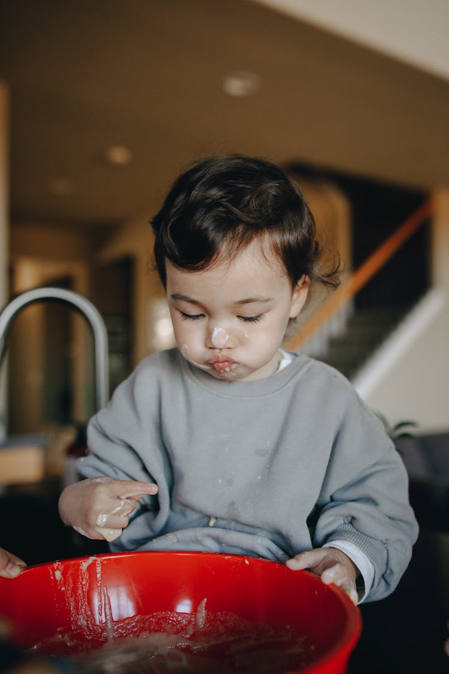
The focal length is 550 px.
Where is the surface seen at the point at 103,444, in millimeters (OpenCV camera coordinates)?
(-150, 133, 690)

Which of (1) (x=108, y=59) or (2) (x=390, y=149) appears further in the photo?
(2) (x=390, y=149)

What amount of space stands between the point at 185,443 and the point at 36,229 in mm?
6583

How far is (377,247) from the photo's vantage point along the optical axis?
7137mm

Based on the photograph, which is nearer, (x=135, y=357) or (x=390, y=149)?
(x=390, y=149)

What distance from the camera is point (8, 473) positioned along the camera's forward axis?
2.92 m

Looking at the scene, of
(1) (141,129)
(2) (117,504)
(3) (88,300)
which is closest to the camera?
(2) (117,504)

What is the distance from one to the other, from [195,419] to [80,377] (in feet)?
22.5

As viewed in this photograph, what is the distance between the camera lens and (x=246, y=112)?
362 centimetres

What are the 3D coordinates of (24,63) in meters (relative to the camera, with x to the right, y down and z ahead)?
(-1.06, -1.45, 2.94)

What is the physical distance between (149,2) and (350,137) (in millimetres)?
2138

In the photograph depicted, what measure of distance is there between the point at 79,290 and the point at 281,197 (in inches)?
271

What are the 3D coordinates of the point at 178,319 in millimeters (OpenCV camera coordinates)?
(-53, -20, 630)

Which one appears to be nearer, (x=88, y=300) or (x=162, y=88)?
(x=88, y=300)

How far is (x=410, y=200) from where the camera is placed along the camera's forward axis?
662cm

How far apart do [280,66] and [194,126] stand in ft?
3.29

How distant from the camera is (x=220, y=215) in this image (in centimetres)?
60

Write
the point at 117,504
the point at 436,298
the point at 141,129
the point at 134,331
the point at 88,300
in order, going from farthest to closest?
the point at 134,331
the point at 436,298
the point at 141,129
the point at 88,300
the point at 117,504

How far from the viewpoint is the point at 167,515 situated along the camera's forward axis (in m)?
0.68

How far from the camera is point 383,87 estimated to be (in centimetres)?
322

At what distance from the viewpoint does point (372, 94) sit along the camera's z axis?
3.32 meters

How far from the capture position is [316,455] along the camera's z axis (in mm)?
635

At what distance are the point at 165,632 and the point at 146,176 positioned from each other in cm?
491
